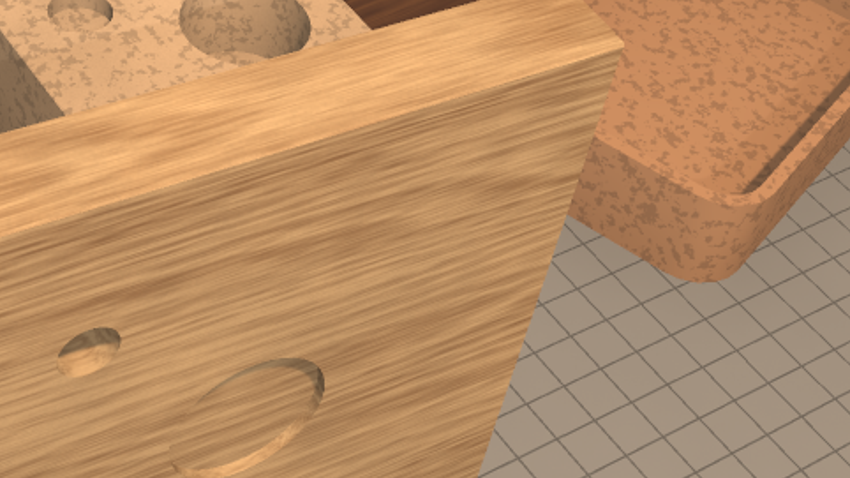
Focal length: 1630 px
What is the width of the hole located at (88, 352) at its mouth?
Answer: About 1.4 cm.
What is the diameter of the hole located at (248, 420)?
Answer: About 3.9 cm.
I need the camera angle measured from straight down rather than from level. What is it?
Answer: About 45°.
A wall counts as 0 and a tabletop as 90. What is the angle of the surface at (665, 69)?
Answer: About 90°.
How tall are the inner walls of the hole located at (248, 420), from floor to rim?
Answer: About 0.3 cm.
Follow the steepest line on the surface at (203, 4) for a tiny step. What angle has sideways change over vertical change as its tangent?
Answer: About 0°.
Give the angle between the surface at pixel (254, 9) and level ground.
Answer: About 90°.
